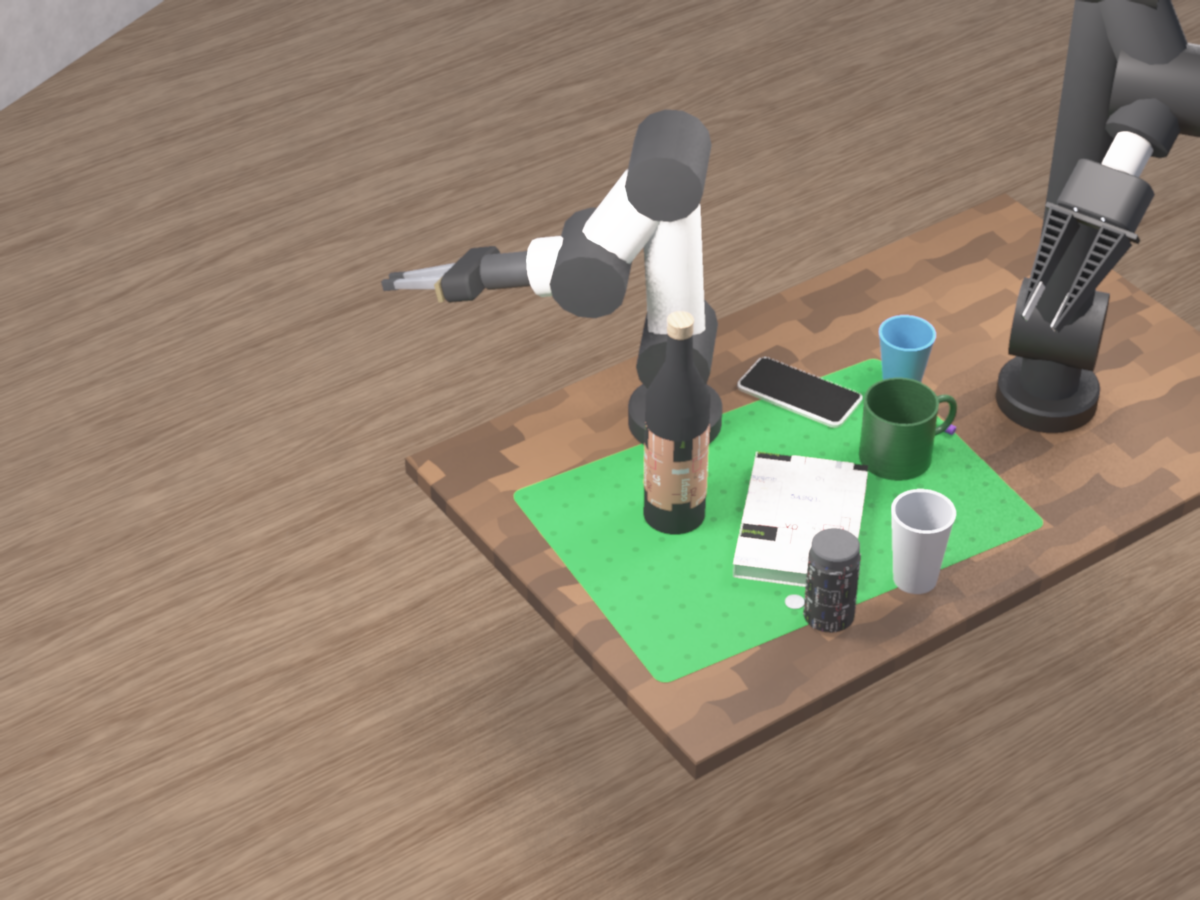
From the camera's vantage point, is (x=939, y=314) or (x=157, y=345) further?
(x=157, y=345)

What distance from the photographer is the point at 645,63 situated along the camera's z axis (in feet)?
16.238

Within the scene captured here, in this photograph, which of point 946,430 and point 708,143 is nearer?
point 708,143

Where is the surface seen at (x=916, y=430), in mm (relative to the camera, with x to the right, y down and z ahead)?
(384, -24, 2917)

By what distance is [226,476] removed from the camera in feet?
13.121

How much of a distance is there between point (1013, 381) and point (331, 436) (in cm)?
141.4

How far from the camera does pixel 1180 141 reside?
474.4 centimetres

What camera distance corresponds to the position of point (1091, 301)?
2940 millimetres

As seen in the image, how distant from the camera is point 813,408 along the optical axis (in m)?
3.058

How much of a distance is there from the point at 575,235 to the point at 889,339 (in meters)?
0.501

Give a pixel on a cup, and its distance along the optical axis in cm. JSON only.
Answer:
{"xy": [905, 347], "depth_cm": 311.4}

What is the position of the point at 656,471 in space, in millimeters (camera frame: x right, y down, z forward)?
(67, 25, 2838)

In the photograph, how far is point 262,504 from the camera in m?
3.948

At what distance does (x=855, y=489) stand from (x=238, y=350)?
1.644 meters

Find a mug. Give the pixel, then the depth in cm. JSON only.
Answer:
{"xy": [901, 428], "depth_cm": 291.2}

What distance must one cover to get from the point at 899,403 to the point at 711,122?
1890mm

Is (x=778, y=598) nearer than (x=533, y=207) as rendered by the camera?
Yes

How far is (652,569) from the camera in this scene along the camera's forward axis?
2850 mm

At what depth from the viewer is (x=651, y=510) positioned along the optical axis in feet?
9.468
